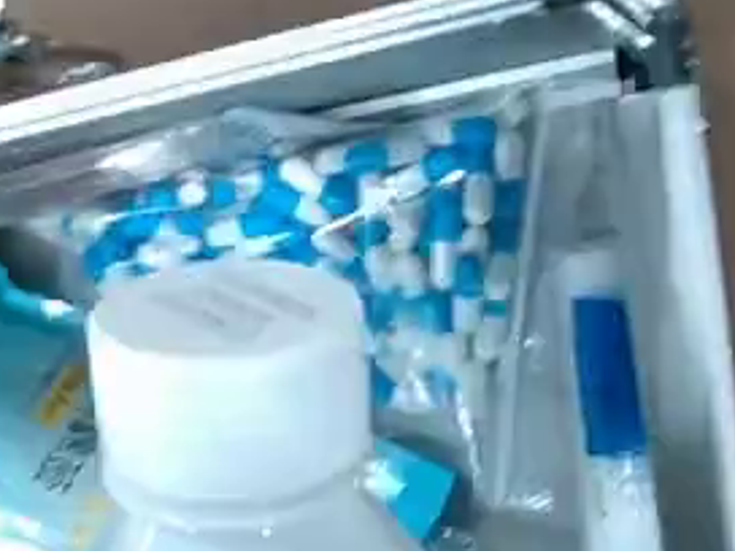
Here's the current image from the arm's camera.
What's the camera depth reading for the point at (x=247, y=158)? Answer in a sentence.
In camera coordinates, the point at (x=247, y=158) has a depth of 25 cm.
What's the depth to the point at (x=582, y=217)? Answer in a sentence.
The distance between the lens and the point at (x=582, y=217) is 25 cm.
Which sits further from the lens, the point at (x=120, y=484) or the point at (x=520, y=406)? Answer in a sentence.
Between the point at (x=520, y=406) and the point at (x=120, y=484), the greater distance from the camera belongs to the point at (x=520, y=406).
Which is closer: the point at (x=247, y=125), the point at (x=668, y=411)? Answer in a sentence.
Out of the point at (x=247, y=125) and the point at (x=668, y=411), closest to the camera is the point at (x=668, y=411).
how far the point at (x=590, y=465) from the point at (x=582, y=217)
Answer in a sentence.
The estimated distance from the point at (x=582, y=217) to the point at (x=590, y=465) is 6 cm.
